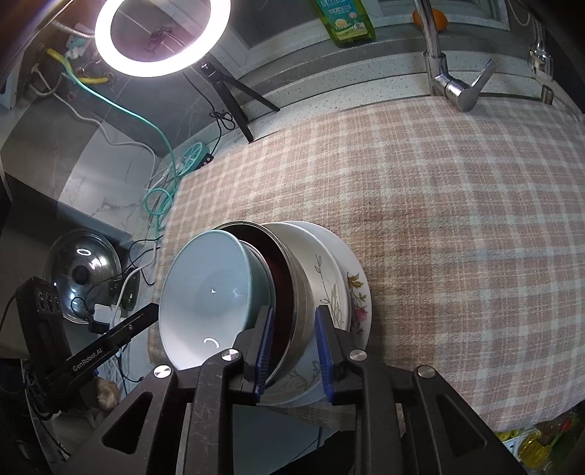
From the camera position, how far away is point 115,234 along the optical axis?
0.547m

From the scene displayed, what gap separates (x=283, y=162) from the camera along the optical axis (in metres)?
0.330

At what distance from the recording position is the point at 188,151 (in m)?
0.561

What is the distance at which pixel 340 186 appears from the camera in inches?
10.33

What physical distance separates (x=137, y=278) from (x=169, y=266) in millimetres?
232

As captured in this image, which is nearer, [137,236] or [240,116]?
[240,116]

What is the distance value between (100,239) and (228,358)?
0.794 m

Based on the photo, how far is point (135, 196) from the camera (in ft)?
1.841

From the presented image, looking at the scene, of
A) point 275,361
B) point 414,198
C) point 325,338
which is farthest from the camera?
point 414,198

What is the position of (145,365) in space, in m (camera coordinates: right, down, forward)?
(-0.361, 0.270, 0.414)

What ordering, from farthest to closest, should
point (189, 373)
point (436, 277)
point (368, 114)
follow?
point (368, 114) > point (436, 277) > point (189, 373)

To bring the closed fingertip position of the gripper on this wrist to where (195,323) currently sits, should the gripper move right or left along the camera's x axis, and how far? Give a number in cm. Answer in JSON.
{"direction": "left", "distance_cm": 7.6}

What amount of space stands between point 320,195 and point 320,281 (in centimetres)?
11.8

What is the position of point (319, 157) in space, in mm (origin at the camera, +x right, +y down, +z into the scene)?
(36, -136, 296)

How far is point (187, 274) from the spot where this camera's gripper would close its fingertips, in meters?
0.096

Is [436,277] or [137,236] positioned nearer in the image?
[436,277]

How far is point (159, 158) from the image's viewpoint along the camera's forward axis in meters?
0.634

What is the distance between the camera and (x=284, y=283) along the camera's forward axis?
13.5cm

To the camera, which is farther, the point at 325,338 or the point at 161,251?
the point at 161,251

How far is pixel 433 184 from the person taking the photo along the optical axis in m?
0.207

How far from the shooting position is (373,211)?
233mm

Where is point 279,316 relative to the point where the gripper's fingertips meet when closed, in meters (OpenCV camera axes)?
(-0.010, 0.000, 0.001)

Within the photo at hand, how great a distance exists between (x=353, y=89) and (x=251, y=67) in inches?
11.43

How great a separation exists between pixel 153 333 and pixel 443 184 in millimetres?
540

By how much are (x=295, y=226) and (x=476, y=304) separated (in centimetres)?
19.2

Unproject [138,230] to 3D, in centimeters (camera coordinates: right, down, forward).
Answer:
(-47.3, -7.2, 56.5)

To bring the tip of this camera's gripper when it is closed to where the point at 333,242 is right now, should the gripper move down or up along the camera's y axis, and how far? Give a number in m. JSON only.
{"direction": "up", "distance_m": 0.047}
